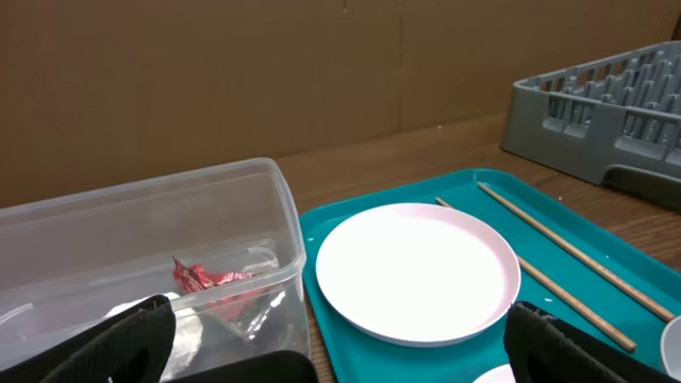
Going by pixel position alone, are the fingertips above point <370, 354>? yes
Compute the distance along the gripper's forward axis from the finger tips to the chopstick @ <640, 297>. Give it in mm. about 150 millimeters
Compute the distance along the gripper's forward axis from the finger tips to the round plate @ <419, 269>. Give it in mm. about 202 millimeters
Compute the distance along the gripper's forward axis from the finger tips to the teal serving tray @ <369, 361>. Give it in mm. about 112 millimeters
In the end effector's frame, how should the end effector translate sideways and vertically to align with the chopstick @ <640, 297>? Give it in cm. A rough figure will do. 25 centimeters right, 13 centimeters down
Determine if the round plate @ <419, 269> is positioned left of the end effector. no
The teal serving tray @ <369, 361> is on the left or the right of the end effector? right
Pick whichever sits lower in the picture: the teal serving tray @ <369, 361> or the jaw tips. the teal serving tray @ <369, 361>
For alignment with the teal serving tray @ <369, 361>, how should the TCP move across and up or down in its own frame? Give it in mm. 23 millimeters right, 162 millimeters down
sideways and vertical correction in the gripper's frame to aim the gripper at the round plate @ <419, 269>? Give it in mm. 78 millimeters right, 145 millimeters down
